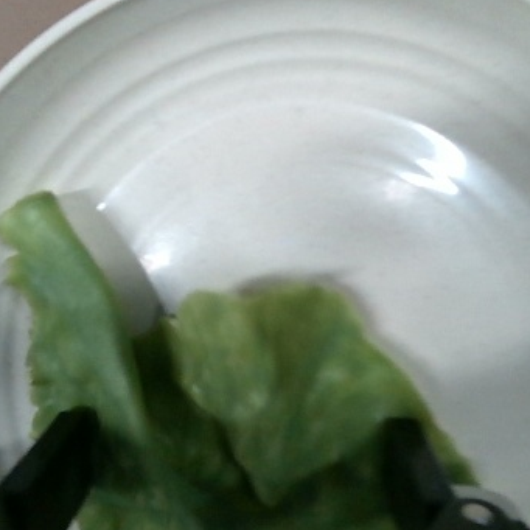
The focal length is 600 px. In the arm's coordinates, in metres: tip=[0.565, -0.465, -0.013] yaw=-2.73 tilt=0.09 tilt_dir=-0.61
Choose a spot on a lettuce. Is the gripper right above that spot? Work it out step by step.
Lettuce: pixel (244, 409)
Where the gripper would land: (237, 453)
Offset right in the image ≈ 0.007 m
Offset up in the image ≈ 0.023 m
Image right, in the arm's axes = (cos(yaw), sin(yaw)) = (cos(-2.73), sin(-2.73)) = (-0.916, -0.400)
Image up, in the arm's axes = (-sin(yaw), cos(yaw)) = (0.400, -0.916)
Move = offset right × image right + offset up × image up = 0.007 × (-0.916, -0.400) + 0.023 × (0.400, -0.916) = (0.003, -0.024) m
New position = tip + move = (0.565, -0.465) + (0.003, -0.024) = (0.568, -0.489) m
Length of the move = √(0.003² + (-0.024)²) = 0.024 m
Lined up (within 0.02 m)? 0.024 ≥ 0.02, so no
